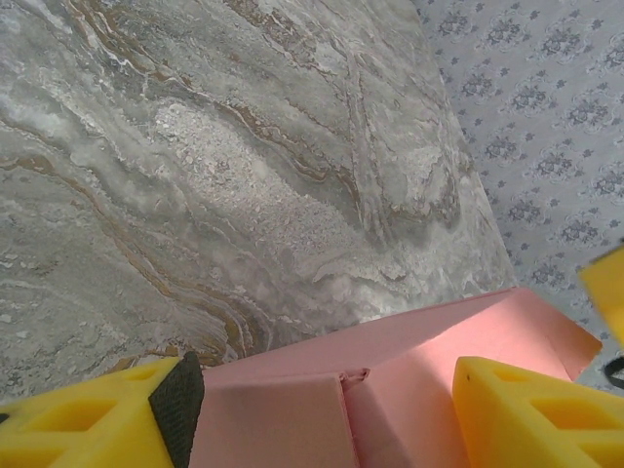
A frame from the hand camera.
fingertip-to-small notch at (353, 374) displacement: Right: 1 cm, up: 1 cm and back: 1 cm
